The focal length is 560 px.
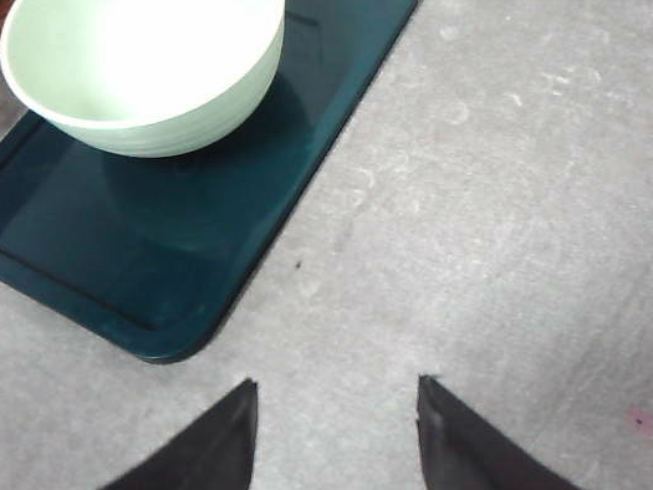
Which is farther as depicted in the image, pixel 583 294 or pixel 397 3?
pixel 397 3

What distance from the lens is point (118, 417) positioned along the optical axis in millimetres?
245

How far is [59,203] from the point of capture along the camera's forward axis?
294 millimetres

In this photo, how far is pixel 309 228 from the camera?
0.910 feet

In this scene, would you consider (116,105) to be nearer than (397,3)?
Yes

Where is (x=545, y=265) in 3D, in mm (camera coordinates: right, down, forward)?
(100, 9, 256)

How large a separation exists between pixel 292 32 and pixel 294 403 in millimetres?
212

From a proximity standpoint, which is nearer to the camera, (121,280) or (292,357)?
(292,357)

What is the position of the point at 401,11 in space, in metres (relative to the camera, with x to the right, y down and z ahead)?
(0.043, -0.133, 0.324)

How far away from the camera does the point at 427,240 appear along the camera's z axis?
0.268 meters

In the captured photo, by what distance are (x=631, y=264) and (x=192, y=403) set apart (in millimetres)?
205

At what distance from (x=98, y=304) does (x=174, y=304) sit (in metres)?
0.036

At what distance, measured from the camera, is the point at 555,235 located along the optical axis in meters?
0.262

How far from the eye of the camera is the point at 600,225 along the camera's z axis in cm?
26.2

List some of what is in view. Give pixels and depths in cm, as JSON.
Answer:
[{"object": "tray", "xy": [174, 244], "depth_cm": 27.6}, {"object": "bowl", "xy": [146, 51], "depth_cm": 30.9}]

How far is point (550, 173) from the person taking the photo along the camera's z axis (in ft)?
0.908

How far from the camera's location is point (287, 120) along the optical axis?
11.93 inches

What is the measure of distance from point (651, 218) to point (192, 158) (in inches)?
8.95
